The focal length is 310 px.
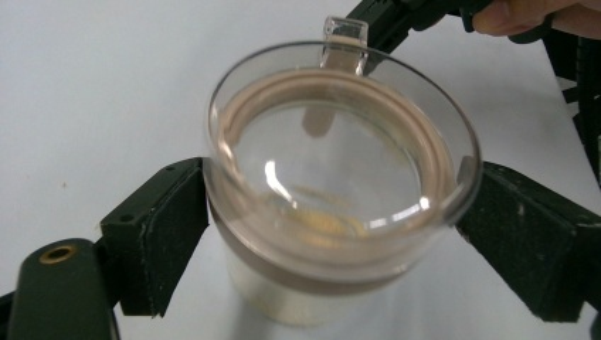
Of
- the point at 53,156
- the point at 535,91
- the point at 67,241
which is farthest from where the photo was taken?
the point at 535,91

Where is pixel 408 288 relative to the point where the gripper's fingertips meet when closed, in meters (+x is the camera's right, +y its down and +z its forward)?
(0.050, 0.063, 0.057)

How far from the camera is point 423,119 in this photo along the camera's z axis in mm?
96

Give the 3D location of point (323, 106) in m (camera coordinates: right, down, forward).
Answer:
(0.008, -0.021, 0.102)

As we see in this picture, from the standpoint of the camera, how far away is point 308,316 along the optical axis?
154 millimetres

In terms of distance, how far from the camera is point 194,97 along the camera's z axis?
22.8 cm

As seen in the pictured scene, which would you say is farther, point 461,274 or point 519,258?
point 461,274

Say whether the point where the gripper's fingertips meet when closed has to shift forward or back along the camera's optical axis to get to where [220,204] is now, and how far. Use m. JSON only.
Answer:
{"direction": "back", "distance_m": 0.027}

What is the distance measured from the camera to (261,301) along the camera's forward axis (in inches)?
6.10

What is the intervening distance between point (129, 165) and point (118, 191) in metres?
0.019

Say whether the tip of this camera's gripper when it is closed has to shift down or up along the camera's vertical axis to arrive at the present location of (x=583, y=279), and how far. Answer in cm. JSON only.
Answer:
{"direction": "down", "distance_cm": 2.2}

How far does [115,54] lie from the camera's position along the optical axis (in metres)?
0.243

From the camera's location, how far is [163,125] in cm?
21.0

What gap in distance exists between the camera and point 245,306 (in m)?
0.154

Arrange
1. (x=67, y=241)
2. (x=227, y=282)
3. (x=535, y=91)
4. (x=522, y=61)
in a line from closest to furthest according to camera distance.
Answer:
1. (x=67, y=241)
2. (x=227, y=282)
3. (x=535, y=91)
4. (x=522, y=61)

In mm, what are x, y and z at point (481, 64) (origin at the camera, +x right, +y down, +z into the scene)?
(171, -100, 288)

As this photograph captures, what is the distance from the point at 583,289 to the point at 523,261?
1.1 centimetres

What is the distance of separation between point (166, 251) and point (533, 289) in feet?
0.289

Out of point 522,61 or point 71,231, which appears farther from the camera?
point 522,61

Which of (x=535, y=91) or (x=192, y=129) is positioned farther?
(x=535, y=91)

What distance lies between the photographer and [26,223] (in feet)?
0.537

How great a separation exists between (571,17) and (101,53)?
324 millimetres

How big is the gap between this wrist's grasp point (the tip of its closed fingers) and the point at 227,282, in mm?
88

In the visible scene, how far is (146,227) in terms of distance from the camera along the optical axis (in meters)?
0.066

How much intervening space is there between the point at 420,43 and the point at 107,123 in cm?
27.8

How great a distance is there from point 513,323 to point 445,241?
0.172ft

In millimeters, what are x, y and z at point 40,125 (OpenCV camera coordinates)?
(-170, -29, 199)
